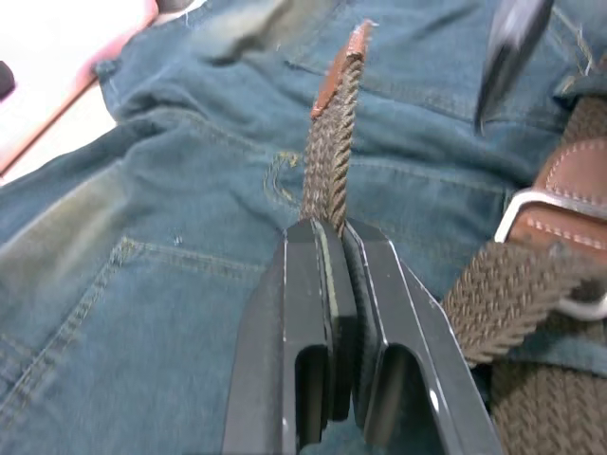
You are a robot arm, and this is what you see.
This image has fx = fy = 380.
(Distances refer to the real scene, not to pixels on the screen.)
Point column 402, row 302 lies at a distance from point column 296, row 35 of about 33.2 cm.
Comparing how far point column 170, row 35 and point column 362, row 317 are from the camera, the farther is point column 170, row 35.
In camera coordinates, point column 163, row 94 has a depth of 31.8 cm.
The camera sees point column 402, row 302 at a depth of 6.3 cm.
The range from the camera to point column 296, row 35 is 33.7 cm.
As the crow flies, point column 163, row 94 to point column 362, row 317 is 31.3 cm.
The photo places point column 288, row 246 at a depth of 7.3 cm.
